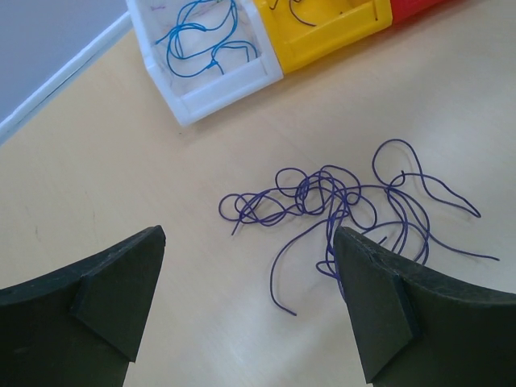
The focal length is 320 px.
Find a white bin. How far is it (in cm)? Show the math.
Position in the image: (196, 96)
Endpoints: (146, 67), (260, 21)
Size in the image = √((260 - 146)² + (67 - 21)²) = 123 px
Real size ≈ 11.8 cm
Depth = focal length · real size / size in the image = 320 · 11.8 / 123 = 30.7 cm
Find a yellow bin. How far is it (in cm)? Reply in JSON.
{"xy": [303, 43], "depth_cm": 31.2}
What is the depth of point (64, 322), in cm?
7.5
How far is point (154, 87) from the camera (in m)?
0.400
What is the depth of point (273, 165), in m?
0.328
